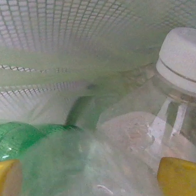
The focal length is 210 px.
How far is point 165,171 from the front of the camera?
3.62 inches

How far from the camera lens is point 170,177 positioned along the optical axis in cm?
8.7

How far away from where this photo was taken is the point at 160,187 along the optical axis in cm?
9.8

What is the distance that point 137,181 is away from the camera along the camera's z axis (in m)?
0.103
